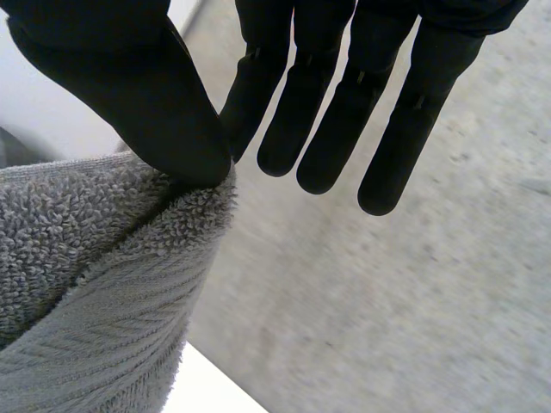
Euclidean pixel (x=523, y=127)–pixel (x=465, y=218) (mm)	182
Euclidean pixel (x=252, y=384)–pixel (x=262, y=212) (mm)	336
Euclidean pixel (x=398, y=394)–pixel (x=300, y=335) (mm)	189
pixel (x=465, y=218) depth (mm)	573
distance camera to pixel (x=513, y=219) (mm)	547
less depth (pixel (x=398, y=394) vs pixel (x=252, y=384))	pixel (x=398, y=394)
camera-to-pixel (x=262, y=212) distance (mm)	705
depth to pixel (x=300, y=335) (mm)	637
